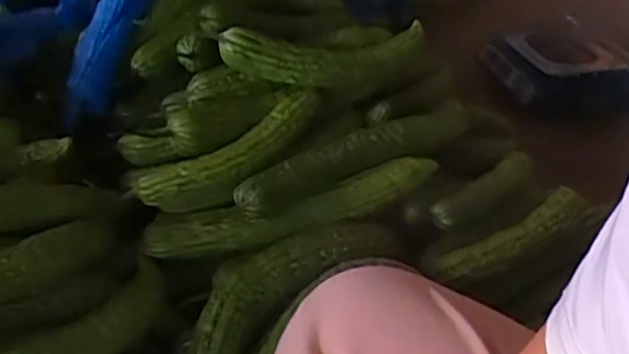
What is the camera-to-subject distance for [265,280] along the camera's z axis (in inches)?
24.44

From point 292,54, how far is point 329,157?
113mm

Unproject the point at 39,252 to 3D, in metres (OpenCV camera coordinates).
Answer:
(-0.237, 0.065, 0.575)

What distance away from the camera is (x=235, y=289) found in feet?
2.007

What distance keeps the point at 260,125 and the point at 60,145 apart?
8.20 inches

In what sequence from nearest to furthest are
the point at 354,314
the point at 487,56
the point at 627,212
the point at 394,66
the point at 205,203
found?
the point at 627,212
the point at 354,314
the point at 205,203
the point at 394,66
the point at 487,56

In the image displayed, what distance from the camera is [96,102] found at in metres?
0.721

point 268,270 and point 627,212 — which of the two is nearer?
point 627,212

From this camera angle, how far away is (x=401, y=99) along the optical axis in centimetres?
85.6

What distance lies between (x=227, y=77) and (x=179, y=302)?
0.776 ft

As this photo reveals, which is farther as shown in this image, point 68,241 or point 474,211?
point 474,211

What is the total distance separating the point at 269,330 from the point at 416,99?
0.401 m

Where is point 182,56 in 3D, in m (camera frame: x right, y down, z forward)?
(-0.137, -0.125, 0.686)

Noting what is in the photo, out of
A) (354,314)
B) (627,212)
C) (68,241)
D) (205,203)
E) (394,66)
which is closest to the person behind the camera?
(627,212)

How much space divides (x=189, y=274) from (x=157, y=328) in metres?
0.060

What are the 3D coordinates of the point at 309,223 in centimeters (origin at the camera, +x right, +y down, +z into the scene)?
(-0.5, 4.8, 67.5)

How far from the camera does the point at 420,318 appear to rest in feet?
1.379

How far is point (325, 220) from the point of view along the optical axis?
679mm

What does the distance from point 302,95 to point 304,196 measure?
119 mm

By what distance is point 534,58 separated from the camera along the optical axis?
1.399 metres

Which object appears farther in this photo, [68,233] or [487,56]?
[487,56]

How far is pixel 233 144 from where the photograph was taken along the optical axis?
66.5cm

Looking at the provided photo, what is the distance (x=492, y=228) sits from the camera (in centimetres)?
70.8
